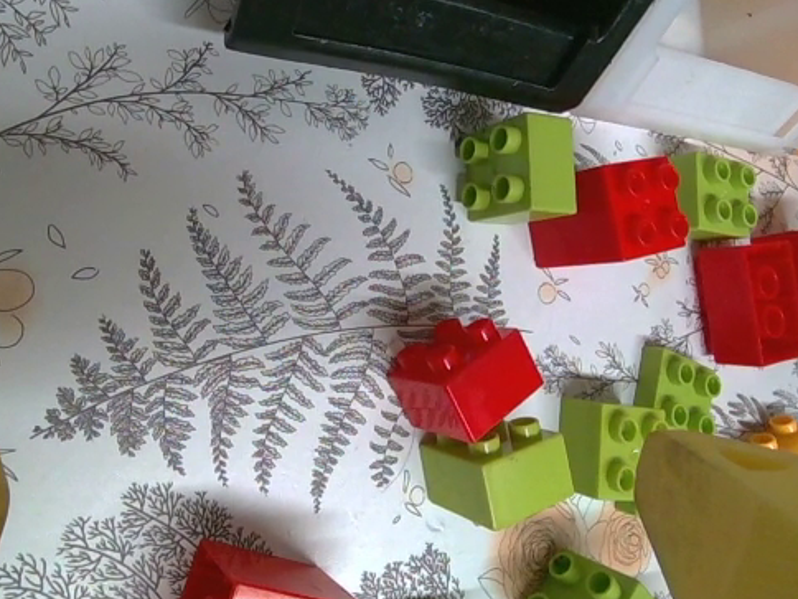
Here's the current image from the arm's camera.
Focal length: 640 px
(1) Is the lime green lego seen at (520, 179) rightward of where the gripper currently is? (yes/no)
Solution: yes
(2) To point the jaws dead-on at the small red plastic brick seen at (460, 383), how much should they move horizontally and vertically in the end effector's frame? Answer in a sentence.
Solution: Go 4.0 centimeters to the right and 4.5 centimeters down.
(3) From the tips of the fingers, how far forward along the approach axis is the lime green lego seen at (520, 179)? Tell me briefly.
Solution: 11.9 centimeters from the fingertips.
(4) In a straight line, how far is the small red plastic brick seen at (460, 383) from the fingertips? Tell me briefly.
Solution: 9.5 centimeters, roughly.
